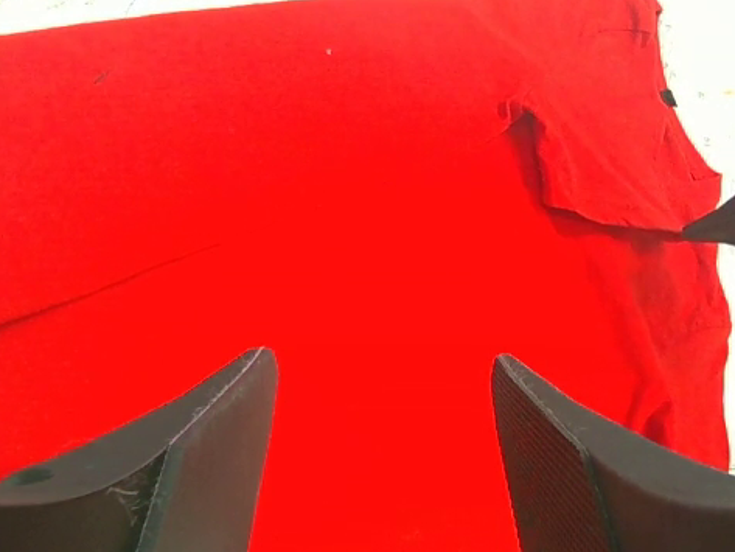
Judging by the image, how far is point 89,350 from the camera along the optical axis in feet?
0.790

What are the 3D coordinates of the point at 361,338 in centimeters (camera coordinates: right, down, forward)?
(-0.3, 3.2, 31.2)

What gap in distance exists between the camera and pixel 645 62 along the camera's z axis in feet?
1.664

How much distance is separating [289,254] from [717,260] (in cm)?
42.4

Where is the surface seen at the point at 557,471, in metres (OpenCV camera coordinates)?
(0.028, 0.029, 0.090)

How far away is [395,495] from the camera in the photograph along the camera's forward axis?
1.009ft

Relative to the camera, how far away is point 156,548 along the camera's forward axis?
0.248ft

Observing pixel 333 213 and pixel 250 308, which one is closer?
pixel 250 308

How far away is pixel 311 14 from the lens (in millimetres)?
327

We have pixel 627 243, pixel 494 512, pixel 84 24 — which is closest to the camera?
pixel 84 24

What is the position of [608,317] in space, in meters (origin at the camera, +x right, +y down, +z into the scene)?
(0.169, 0.029, 0.420)

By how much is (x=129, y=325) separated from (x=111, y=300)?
0.012 m

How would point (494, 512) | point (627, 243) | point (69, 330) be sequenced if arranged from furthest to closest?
1. point (627, 243)
2. point (494, 512)
3. point (69, 330)

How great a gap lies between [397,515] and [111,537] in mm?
264

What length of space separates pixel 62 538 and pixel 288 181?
25.7cm

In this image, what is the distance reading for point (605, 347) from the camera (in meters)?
0.414

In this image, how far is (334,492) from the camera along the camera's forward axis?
0.289 meters

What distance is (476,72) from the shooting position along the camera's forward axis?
38.9 cm

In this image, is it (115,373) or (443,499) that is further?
(443,499)

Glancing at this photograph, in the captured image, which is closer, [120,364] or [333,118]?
[120,364]

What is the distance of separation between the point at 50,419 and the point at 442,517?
198 millimetres

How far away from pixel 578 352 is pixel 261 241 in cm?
23.0

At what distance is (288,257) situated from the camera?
29.7 cm
